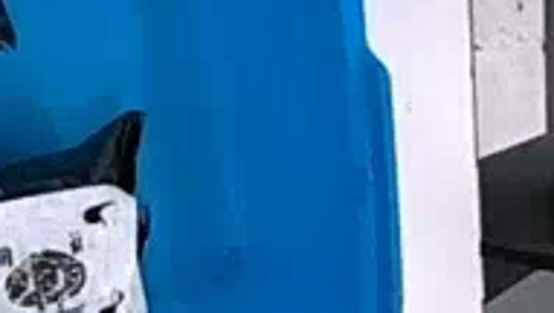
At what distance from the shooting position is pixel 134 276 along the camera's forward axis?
0.695 ft

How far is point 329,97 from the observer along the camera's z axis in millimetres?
251

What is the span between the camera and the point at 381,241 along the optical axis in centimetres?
25.5

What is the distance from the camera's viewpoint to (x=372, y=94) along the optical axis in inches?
9.78

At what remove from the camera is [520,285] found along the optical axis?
6.765 feet

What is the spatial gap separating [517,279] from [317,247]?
77.60 inches

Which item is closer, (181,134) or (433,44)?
(181,134)

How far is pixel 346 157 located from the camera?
0.827 feet

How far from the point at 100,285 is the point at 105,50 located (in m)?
0.103

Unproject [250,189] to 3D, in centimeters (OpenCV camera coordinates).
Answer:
(-1.2, 1.6, 28.4)

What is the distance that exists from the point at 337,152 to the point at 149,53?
0.090 meters

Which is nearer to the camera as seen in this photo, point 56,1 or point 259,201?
point 56,1

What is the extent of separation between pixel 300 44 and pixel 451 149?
0.644 feet

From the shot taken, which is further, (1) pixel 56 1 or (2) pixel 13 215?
(1) pixel 56 1

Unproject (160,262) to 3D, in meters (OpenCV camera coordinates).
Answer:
(-0.052, 0.047, 0.273)

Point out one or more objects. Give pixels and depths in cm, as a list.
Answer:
- lone packet [39, 276]: 18.7 cm

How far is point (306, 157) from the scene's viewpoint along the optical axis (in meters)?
0.263

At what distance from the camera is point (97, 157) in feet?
0.695
